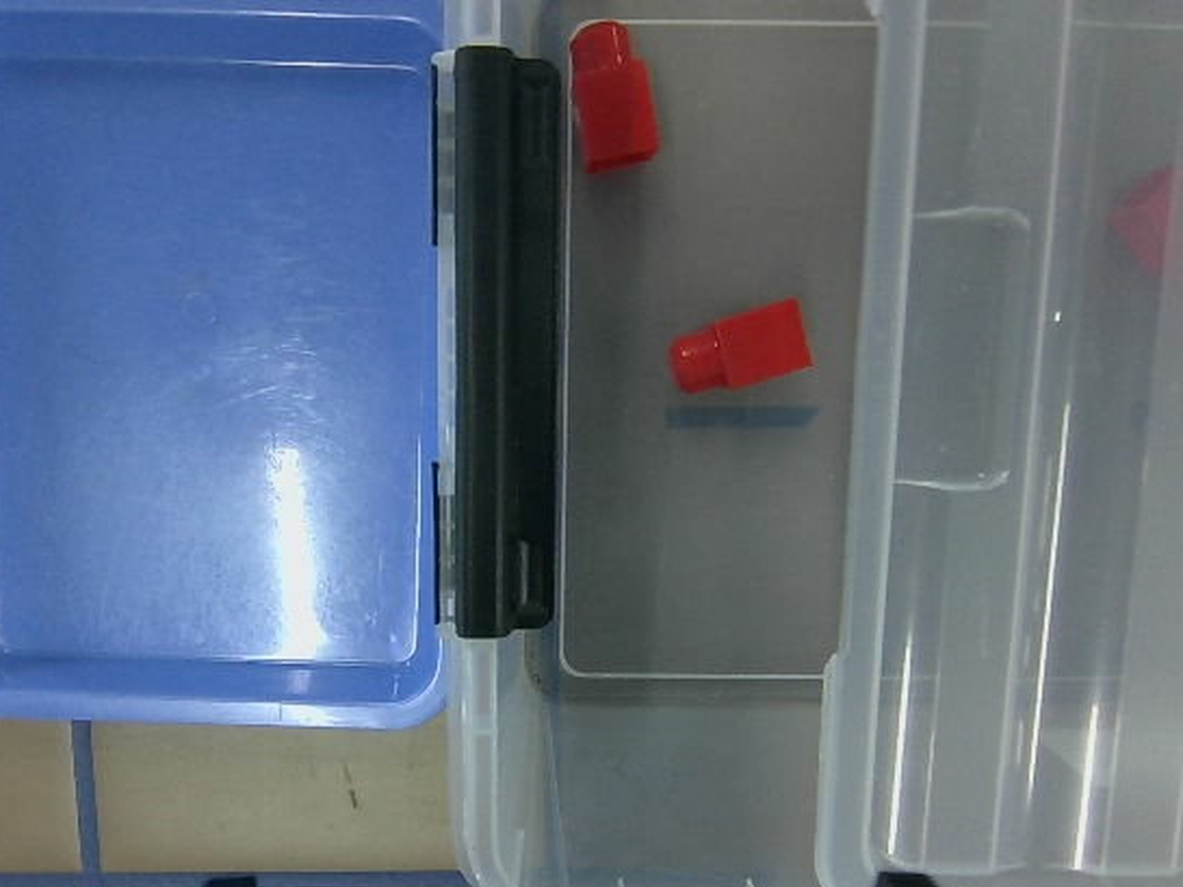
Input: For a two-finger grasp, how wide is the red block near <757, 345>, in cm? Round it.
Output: About 3 cm
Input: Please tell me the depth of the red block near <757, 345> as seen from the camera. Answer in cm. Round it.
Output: About 44 cm
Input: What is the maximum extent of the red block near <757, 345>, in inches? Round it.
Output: About 2 in
